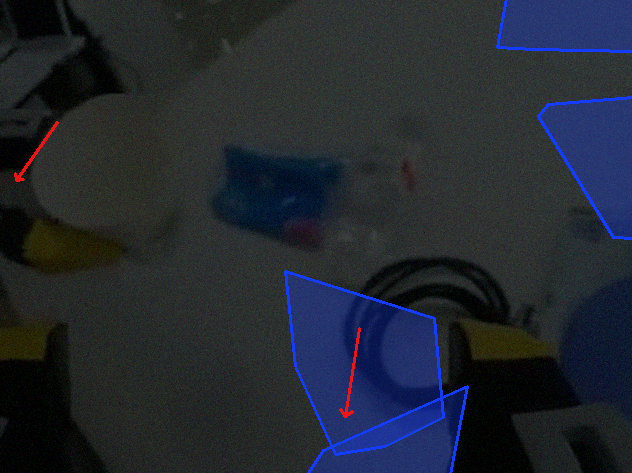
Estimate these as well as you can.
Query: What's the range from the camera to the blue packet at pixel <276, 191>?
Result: Approximately 15.0 inches
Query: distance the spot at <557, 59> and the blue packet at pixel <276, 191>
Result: Approximately 14.8 inches
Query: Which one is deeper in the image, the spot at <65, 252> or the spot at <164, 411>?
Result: The spot at <164, 411>
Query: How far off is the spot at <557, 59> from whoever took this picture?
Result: Approximately 16.2 inches
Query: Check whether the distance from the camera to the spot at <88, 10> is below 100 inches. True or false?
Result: True
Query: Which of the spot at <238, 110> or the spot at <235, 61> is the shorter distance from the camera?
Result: The spot at <238, 110>
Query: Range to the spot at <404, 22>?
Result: Approximately 22.0 inches
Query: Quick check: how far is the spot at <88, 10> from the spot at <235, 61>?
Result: Approximately 58.2 inches
